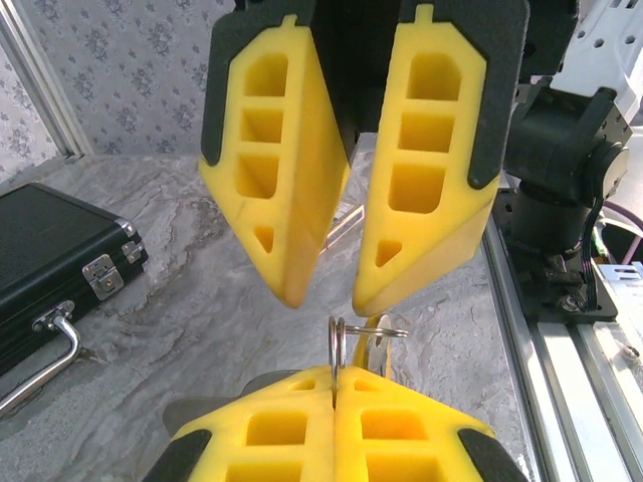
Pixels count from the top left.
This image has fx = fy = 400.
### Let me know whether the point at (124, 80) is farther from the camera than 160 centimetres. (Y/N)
N

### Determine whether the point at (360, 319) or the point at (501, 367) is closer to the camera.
The point at (501, 367)

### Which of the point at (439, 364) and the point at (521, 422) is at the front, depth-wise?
The point at (521, 422)

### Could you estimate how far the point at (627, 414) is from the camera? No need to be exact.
26 centimetres

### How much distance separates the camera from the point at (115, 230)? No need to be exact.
37 centimetres

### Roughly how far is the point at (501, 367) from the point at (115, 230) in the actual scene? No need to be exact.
36 centimetres

